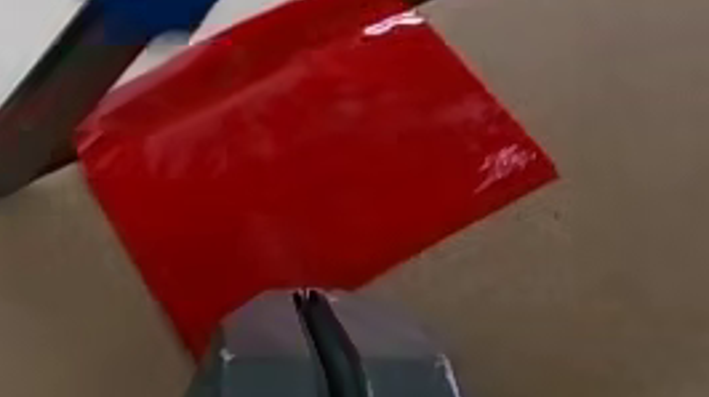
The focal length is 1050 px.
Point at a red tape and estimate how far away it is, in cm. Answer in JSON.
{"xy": [318, 139], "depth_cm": 11.7}
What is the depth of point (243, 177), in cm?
11.5
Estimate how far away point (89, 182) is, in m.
0.12
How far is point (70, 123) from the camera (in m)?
0.12
